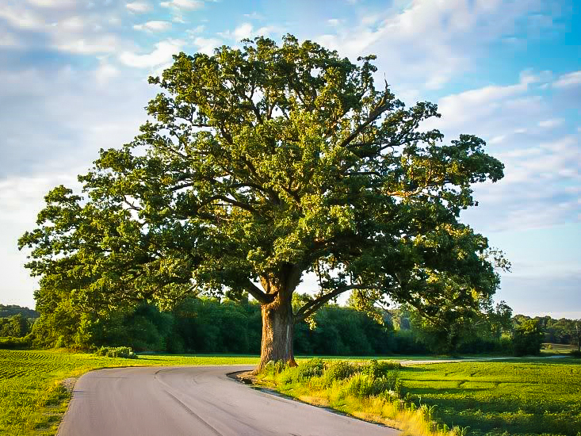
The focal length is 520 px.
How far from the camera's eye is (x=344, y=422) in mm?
12636

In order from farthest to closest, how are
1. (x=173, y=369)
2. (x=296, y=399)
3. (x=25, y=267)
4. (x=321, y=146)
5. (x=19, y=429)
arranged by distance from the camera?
(x=173, y=369)
(x=25, y=267)
(x=321, y=146)
(x=296, y=399)
(x=19, y=429)

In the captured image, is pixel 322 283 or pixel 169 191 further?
pixel 322 283

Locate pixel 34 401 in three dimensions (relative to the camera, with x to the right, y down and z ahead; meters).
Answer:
(-7.82, 5.60, 16.01)

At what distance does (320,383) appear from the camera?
18.7 m

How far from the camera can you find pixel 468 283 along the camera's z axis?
83.2ft

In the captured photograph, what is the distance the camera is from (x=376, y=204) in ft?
82.6

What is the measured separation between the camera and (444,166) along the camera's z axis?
2513cm

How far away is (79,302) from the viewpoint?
1064 inches

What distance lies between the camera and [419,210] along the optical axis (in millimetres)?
24274

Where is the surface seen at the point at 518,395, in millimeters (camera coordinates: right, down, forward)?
(8502, 6596, 19452)

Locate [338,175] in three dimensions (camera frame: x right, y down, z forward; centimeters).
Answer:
(229, -201, 2473)

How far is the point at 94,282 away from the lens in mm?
26037

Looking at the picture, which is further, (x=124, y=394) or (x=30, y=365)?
(x=30, y=365)

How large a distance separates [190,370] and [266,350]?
259 inches

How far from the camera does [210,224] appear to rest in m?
28.3

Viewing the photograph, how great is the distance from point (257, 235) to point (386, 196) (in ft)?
21.3

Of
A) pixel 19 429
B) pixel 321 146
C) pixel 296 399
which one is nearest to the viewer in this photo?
pixel 19 429

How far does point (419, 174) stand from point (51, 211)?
738 inches

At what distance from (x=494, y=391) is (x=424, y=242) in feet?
22.3

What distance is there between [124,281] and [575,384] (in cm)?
2254

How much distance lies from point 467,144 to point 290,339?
14.2m

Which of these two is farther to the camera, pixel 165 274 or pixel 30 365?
pixel 30 365
